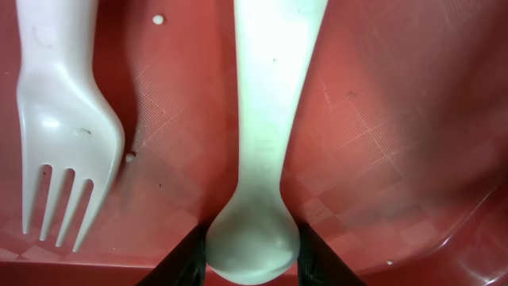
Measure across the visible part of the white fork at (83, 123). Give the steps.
Physical size ≈ 2.6 cm
Endpoints: (21, 126), (120, 122)
Apparent size = √((120 - 21)² + (126 - 122)²) = 99 px
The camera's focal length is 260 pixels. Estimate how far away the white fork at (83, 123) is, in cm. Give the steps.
Depth = focal length × physical size / apparent size = 260 × 2.6 / 99 = 6.8 cm
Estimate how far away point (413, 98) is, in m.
0.064
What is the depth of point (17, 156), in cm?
7.4
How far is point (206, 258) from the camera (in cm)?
9.1
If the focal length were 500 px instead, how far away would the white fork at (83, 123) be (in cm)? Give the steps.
Depth = focal length × physical size / apparent size = 500 × 2.6 / 99 = 13.1 cm
